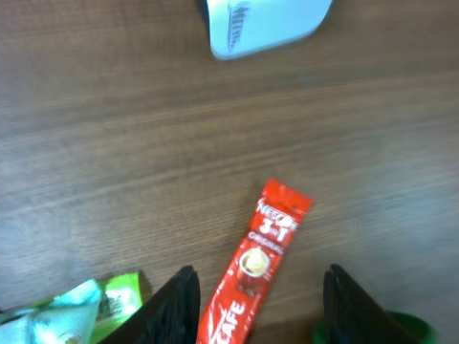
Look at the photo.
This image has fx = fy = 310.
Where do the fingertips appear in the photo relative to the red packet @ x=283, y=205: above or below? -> below
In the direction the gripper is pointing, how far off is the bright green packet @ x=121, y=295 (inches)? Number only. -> 2.3
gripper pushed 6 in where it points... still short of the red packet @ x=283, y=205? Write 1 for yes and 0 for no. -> 0
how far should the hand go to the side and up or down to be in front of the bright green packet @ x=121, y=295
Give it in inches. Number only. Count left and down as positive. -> [3.2, 2.8]
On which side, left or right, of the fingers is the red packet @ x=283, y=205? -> right
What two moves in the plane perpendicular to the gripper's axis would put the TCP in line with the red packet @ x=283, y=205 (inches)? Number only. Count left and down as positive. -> [-0.5, 1.5]
